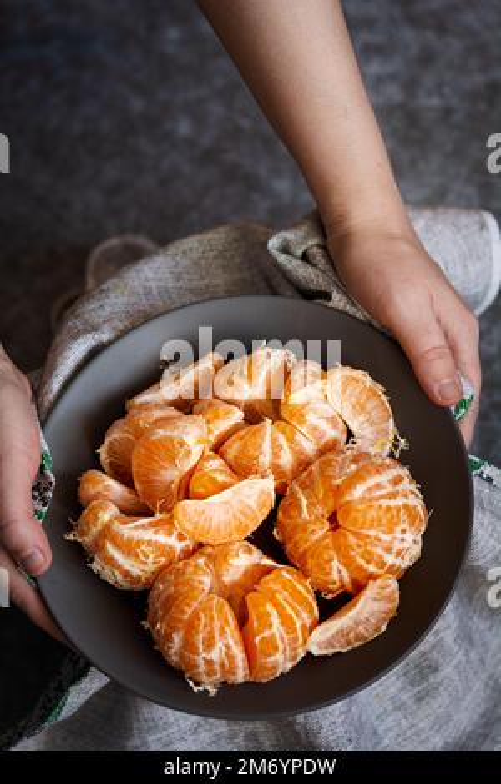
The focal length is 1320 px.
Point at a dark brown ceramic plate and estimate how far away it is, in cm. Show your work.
Location: (124, 611)
Endpoints: (54, 557), (465, 457)
Size in pixels = √((465 - 54)² + (557 - 457)²) = 423 px
Real size ≈ 20.4 cm
Depth = focal length · real size / size in pixels = 1320 · 20.4 / 423 = 63.7 cm
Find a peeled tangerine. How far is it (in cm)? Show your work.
Location: (231, 616)
Endpoints: (149, 614), (318, 618)
Size in pixels = √((318 - 149)² + (618 - 614)²) = 169 px
Real size ≈ 7.7 cm
Depth = focal length · real size / size in pixels = 1320 · 7.7 / 169 = 60.1 cm
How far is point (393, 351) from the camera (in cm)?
66.6
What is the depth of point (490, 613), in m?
0.741
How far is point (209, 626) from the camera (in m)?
0.595
